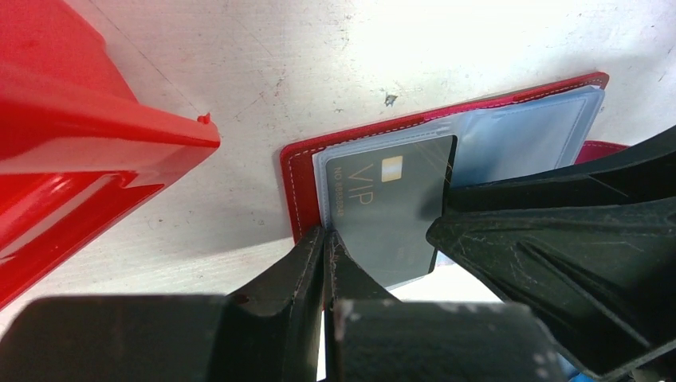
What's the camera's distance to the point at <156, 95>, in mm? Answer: about 96 millimeters
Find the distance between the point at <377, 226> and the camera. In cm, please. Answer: about 15.8 centimeters
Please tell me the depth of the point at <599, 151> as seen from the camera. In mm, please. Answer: about 177 millimeters
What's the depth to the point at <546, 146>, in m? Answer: about 0.170 meters
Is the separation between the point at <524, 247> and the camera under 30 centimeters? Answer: yep
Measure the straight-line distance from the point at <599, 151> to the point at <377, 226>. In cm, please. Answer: about 12.5 centimeters
